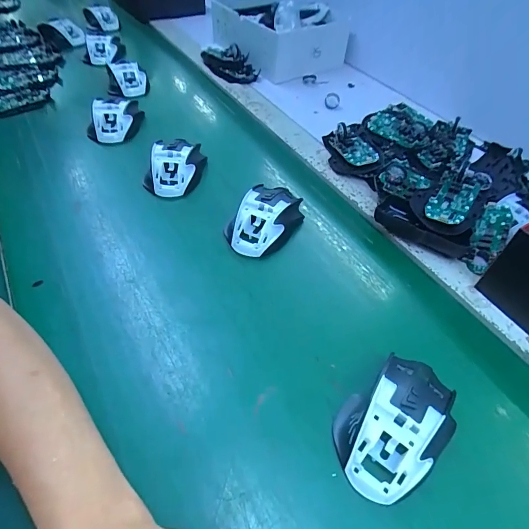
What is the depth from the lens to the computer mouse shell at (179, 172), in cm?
48.9
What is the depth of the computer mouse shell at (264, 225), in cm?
43.4
